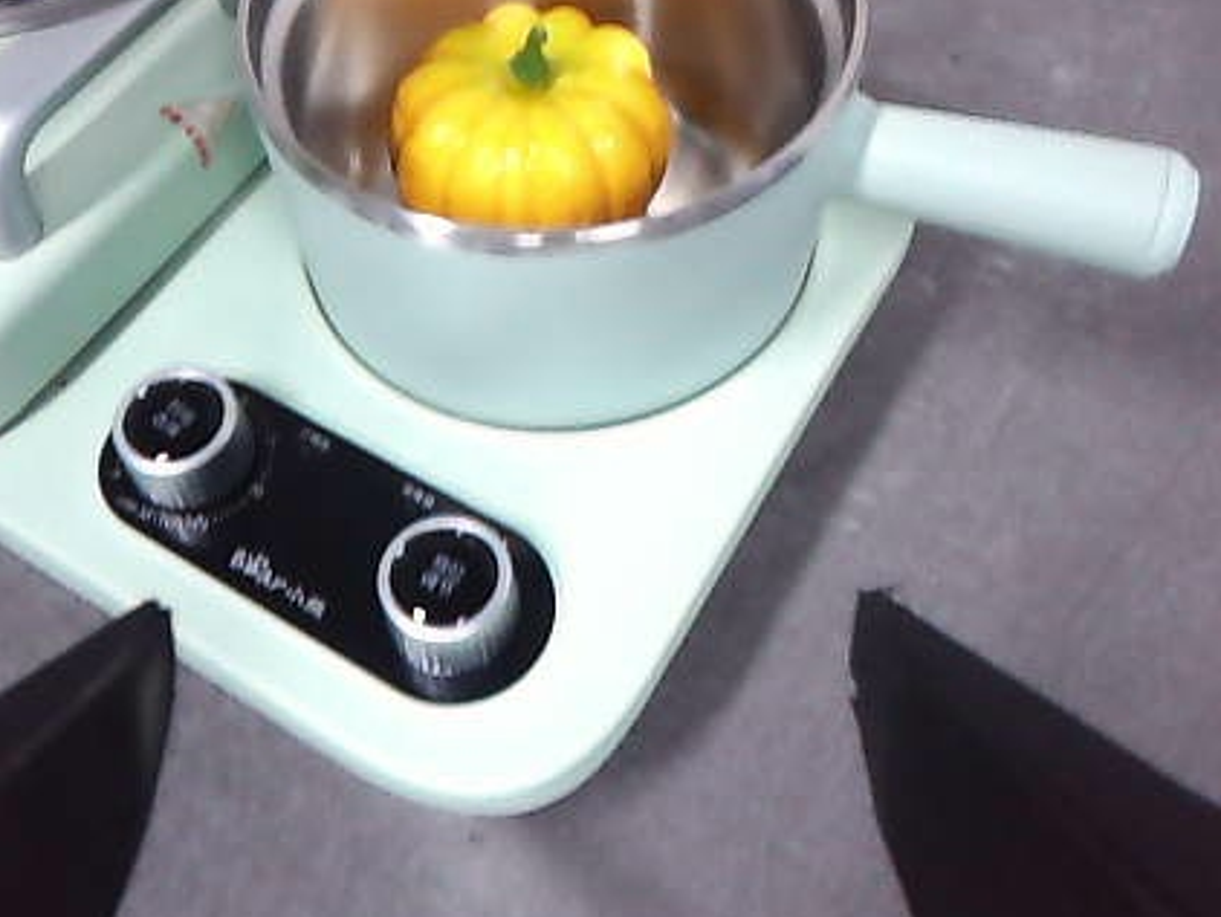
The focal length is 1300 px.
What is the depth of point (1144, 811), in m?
0.08
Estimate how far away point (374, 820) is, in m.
0.35
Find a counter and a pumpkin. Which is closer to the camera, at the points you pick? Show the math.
Counter: pixel (1179, 507), depth ≈ 39.1 cm
Pumpkin: pixel (530, 117), depth ≈ 35.3 cm
Depths: 35.3 < 39.1
Closer: pumpkin
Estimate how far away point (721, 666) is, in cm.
37.2
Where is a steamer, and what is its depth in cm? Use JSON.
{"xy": [559, 319], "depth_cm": 30.8}
